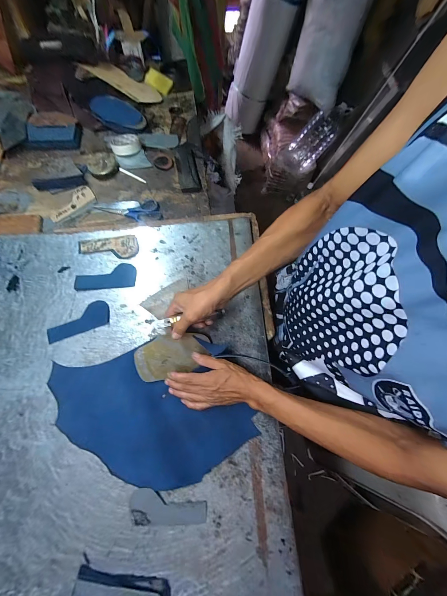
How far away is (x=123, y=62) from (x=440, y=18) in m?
1.23

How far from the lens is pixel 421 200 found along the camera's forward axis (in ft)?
0.59

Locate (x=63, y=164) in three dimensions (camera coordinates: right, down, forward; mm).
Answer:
(-418, -349, 602)

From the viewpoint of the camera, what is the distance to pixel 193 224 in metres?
0.56

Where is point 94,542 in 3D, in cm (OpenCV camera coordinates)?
(-21.2, 40.3, 37.9)

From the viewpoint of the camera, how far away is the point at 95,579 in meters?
0.36

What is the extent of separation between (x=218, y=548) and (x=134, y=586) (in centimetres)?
13.6

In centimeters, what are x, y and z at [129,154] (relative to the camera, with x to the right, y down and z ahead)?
(-27.1, -41.6, 66.6)

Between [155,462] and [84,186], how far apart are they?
683 millimetres

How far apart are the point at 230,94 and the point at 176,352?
208.6 cm

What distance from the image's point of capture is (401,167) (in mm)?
194

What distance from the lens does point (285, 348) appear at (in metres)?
0.43

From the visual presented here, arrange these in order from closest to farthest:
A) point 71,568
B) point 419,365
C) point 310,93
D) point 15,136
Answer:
point 419,365 → point 71,568 → point 15,136 → point 310,93

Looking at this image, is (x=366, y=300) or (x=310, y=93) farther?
(x=310, y=93)

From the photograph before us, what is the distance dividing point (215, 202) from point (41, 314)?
74.9cm

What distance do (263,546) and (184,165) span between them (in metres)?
0.85

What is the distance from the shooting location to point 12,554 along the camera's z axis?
1.221ft

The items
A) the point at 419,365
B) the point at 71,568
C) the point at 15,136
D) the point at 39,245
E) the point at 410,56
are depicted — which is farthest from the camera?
the point at 410,56

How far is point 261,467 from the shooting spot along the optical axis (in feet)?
1.37

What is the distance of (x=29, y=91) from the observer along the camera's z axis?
694mm

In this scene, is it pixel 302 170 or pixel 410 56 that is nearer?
pixel 410 56

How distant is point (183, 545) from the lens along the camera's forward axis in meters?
0.38

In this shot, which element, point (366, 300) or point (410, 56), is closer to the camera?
point (366, 300)
